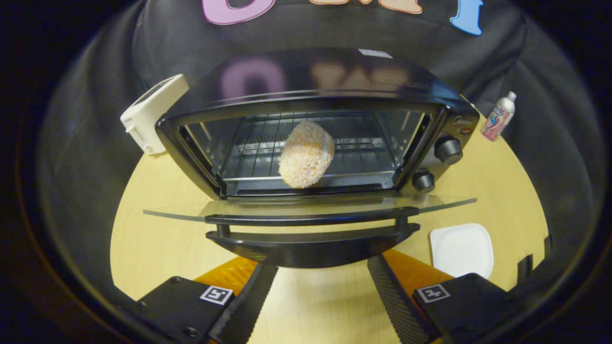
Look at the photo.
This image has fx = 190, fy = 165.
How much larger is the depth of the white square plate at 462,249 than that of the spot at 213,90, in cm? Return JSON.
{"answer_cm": 3.6}
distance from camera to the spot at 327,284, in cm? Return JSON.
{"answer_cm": 21.1}
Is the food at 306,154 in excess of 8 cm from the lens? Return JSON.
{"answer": true}
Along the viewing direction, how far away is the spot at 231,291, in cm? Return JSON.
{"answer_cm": 6.9}
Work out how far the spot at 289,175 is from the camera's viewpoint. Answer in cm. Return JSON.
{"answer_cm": 20.1}
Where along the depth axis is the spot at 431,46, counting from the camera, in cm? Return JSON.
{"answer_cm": 39.6}
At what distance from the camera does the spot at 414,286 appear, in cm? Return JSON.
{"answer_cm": 7.0}
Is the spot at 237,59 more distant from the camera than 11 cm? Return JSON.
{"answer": true}
